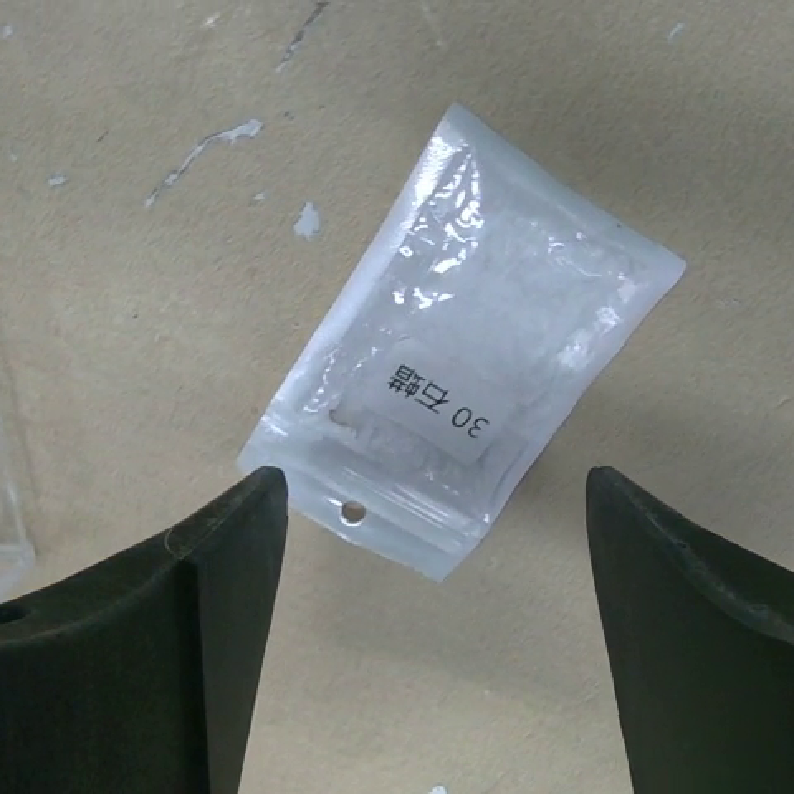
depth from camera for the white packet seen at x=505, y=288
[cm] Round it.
15 cm

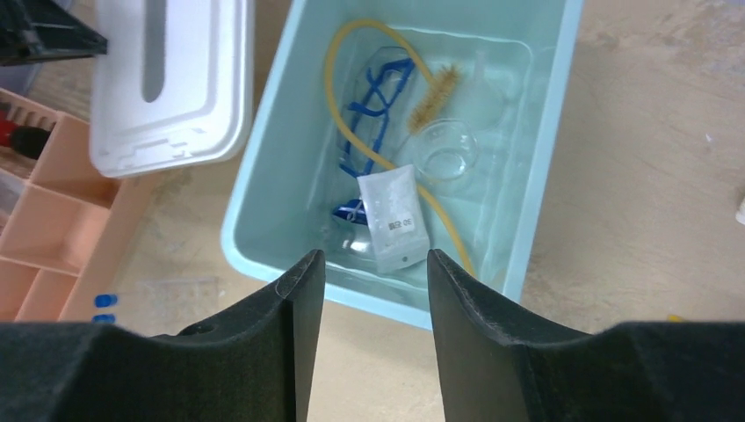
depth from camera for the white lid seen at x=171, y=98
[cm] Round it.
35 cm

